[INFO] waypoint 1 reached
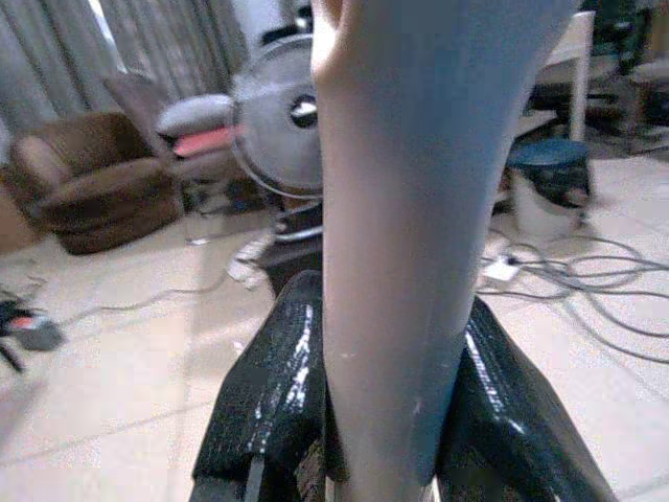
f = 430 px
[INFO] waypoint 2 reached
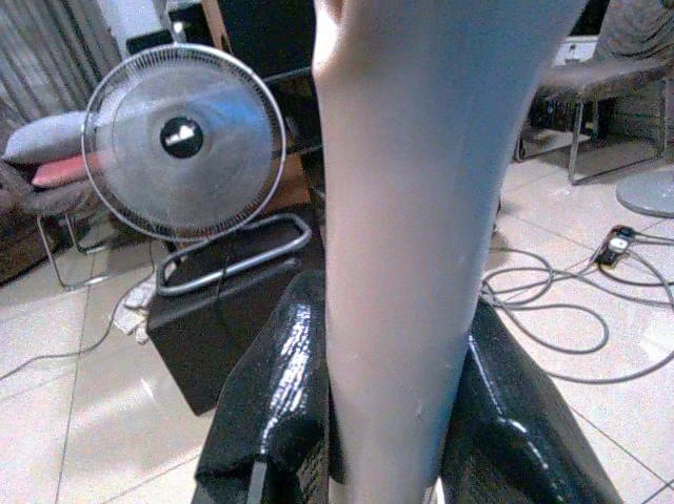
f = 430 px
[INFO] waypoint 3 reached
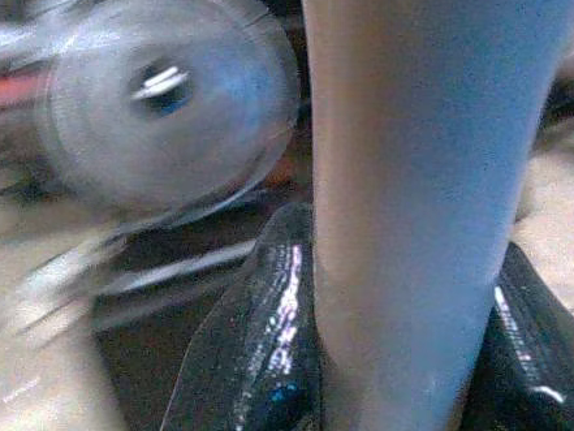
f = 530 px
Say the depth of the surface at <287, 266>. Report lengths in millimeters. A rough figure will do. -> About 68 mm.
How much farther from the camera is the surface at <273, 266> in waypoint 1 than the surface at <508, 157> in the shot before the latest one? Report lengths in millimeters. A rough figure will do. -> 1020 mm.
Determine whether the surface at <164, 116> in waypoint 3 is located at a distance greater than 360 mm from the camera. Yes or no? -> Yes.
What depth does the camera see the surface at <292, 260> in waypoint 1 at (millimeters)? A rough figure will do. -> About 1081 mm.
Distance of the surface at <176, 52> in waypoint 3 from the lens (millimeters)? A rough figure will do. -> About 884 mm.
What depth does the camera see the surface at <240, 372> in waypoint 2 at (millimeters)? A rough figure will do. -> About 63 mm.
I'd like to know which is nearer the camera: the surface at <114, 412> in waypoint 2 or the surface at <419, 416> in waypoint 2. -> The surface at <419, 416> in waypoint 2.
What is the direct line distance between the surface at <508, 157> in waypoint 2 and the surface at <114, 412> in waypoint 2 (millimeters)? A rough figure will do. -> About 1232 mm.
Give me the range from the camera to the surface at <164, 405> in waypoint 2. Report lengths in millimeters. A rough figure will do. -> About 1057 mm.
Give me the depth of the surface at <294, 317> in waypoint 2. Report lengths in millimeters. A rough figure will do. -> About 68 mm.
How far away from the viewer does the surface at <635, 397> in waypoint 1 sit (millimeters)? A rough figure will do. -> About 876 mm.
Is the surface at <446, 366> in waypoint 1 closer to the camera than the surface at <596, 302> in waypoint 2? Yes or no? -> Yes.
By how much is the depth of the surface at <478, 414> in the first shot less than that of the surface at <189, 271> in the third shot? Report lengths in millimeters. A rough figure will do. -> 892 mm.
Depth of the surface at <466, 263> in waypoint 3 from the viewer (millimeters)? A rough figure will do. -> About 54 mm.
